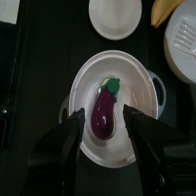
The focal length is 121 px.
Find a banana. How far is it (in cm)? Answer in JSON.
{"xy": [162, 11], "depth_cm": 21.5}
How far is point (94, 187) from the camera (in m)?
0.202
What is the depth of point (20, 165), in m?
0.209
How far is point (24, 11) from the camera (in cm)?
25.8
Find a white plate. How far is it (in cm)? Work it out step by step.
Position in the image: (116, 15)
Edge pixels: (90, 20), (139, 20)
Size in the image = 139 - 90 = 49 px
True size ≈ 9.5 cm
Distance = focal length · true size / size in the image = 121 · 9.5 / 49 = 23.5 cm
